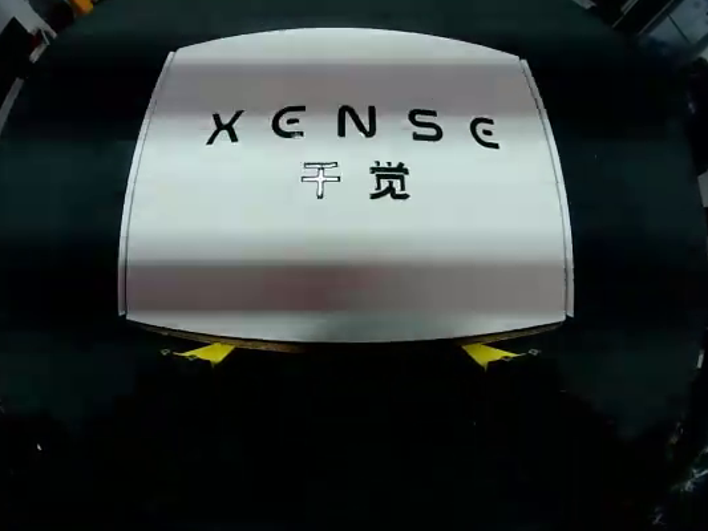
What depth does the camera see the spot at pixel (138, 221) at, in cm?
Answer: 8.2 centimetres.
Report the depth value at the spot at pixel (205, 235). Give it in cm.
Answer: 8.2 centimetres.
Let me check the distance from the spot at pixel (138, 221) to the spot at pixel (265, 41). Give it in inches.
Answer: 3.6 inches.
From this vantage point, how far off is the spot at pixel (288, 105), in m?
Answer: 0.086 metres.
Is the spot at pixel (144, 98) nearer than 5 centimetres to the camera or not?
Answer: No.
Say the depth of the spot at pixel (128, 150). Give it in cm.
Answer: 12.7 centimetres.
